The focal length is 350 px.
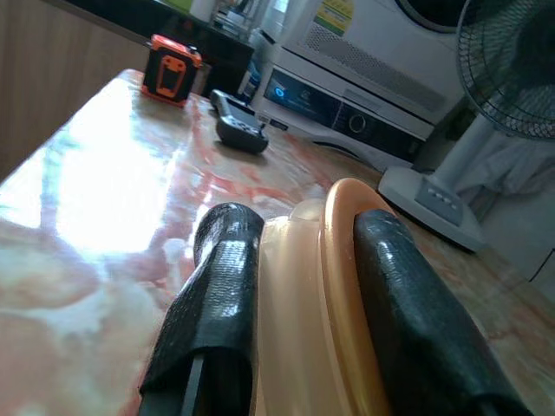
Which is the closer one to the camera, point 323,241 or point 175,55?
point 323,241

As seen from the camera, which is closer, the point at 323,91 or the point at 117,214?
the point at 117,214

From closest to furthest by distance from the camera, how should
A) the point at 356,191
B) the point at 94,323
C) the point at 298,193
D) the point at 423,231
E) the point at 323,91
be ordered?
the point at 356,191
the point at 94,323
the point at 298,193
the point at 423,231
the point at 323,91

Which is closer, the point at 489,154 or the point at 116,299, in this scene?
the point at 116,299

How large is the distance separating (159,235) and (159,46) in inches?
12.69

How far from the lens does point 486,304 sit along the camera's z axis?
0.455m

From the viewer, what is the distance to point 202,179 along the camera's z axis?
0.380m

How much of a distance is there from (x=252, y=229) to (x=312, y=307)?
0.97 inches

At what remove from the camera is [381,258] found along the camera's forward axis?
71 mm

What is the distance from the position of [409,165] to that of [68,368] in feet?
2.909

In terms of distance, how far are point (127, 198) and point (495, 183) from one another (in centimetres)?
79.0

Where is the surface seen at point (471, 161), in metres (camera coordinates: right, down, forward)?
(0.362, -0.086, 0.663)

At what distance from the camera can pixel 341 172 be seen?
0.636 m

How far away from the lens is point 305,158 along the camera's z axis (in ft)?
1.995

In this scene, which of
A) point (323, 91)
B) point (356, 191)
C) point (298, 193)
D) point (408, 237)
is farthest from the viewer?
point (323, 91)

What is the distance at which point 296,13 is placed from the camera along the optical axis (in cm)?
70.6

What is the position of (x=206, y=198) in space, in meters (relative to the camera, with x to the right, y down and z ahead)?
(-0.073, -0.008, 0.350)

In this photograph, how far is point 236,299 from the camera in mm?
62

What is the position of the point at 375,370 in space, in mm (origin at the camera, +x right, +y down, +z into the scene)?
(17, 30, 63)

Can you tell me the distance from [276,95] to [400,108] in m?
0.301

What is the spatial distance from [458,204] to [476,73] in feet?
0.729

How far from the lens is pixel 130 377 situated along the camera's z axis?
17.5cm

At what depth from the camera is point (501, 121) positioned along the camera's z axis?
0.574 metres
